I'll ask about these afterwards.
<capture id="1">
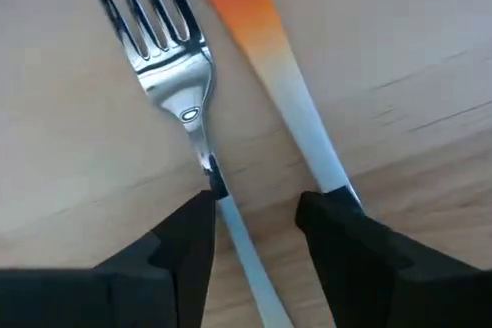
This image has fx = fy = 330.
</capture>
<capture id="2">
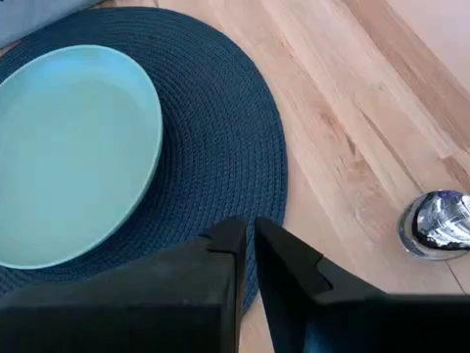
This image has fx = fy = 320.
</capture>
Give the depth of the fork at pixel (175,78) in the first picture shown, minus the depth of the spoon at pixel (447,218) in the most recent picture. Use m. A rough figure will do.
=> -0.08 m
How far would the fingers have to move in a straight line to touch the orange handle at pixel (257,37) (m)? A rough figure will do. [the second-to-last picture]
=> 0.06 m
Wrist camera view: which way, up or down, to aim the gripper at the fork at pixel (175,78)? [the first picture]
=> up
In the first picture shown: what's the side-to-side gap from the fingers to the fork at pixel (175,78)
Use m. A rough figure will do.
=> 0.03 m to the left
